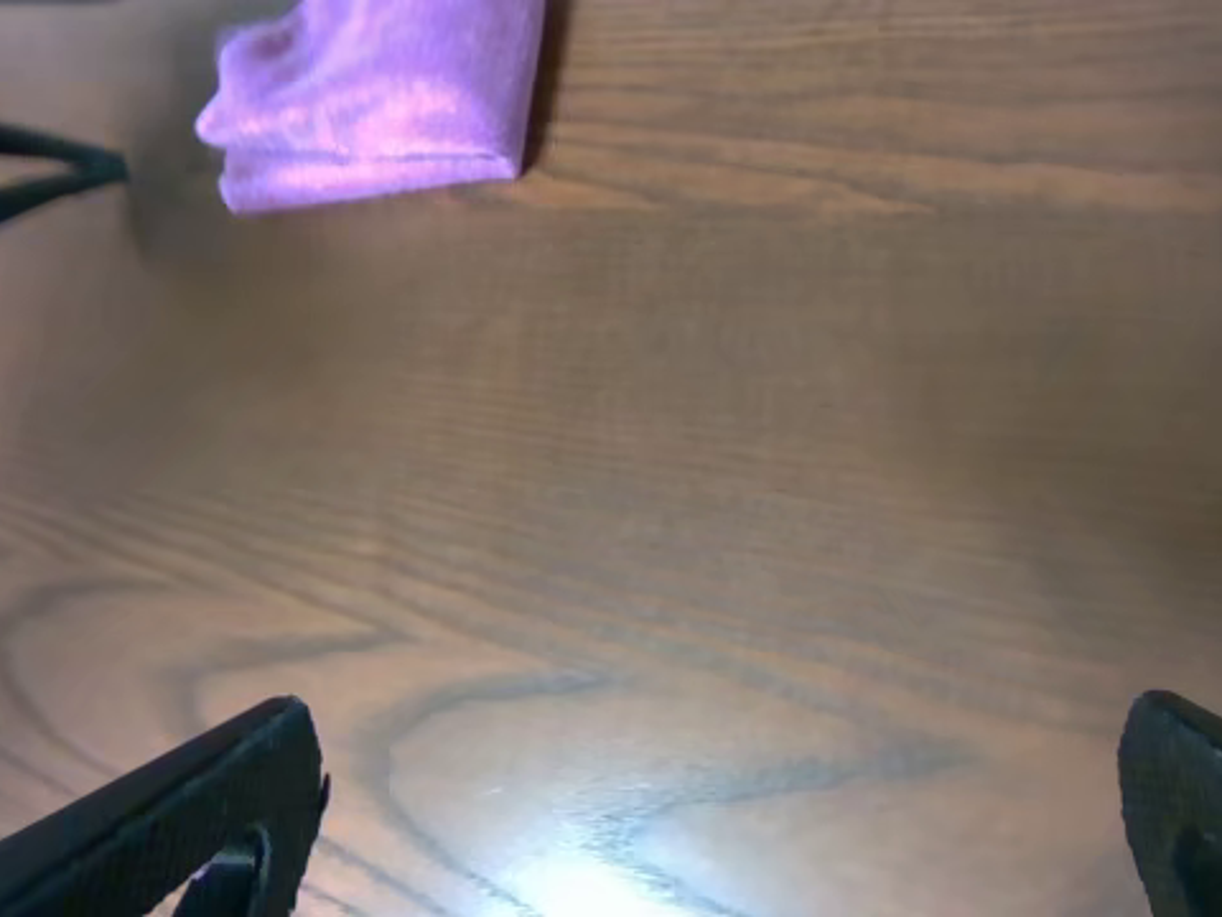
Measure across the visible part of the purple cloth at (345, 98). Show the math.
Actual span ≈ 15.1 cm
Edges: (200, 115), (532, 78)
Apparent span = √((532 - 200)² + (115 - 78)²) = 334 px
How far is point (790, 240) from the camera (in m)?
0.30
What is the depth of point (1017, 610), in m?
0.24
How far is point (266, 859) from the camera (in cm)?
8.6
